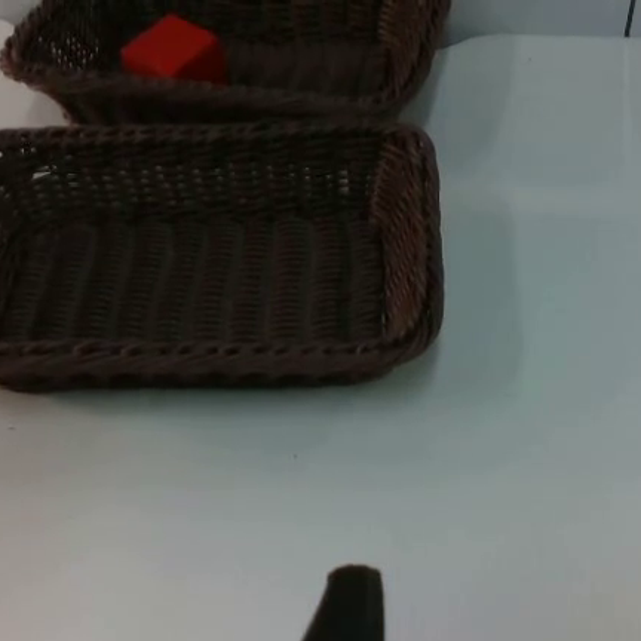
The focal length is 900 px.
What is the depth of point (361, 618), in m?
0.099
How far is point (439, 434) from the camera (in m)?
0.480
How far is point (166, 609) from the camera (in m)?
0.427
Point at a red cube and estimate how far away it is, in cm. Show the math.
Position in the image: (177, 49)
Endpoints: (127, 43), (223, 52)
Apparent span = √((223 − 127)² + (52 − 43)²) = 96 px
Real span ≈ 6.5 cm
Depth = focal length × real span / apparent span = 900 × 6.5 / 96 = 60.9 cm
